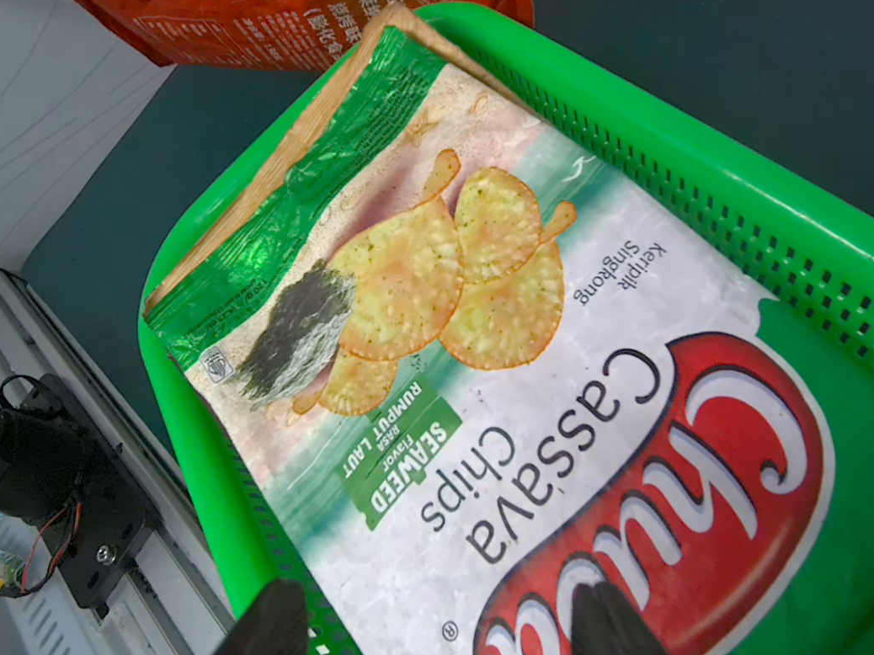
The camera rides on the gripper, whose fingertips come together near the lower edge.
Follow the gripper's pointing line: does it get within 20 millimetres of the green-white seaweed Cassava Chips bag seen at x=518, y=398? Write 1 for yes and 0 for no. 0
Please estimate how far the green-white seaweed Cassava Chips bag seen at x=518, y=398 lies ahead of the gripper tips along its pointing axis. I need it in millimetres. 109 millimetres from the fingertips.
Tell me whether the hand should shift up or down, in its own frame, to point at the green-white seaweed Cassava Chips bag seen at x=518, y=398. Move the gripper down.
